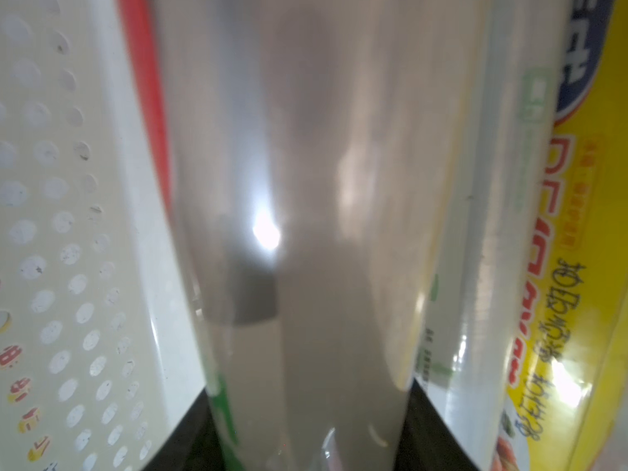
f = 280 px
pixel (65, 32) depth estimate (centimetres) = 12
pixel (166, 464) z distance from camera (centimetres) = 6
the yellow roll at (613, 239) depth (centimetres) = 9
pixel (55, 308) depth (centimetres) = 14
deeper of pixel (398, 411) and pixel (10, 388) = pixel (10, 388)
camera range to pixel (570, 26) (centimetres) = 8
